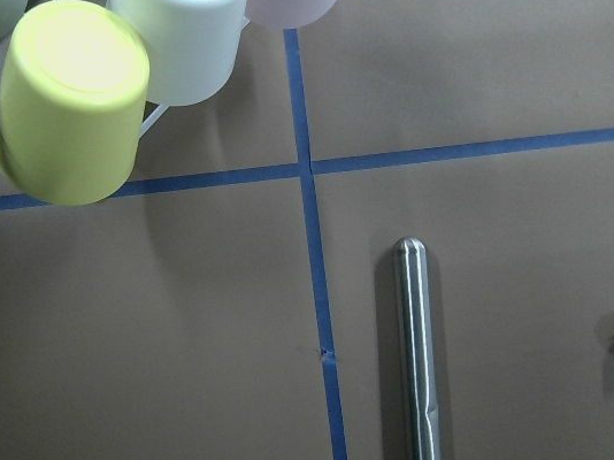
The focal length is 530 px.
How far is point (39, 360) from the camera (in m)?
0.369
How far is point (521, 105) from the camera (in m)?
0.387
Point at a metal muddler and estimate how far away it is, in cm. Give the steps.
Location: (409, 252)
Edges: (403, 371), (434, 369)
Apparent size = √((434 − 403)² + (371 − 369)²) = 31 px
True size ≈ 2.1 cm
Depth = focal length × true size / apparent size = 530 × 2.1 / 31 = 35.9 cm
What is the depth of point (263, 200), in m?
0.378
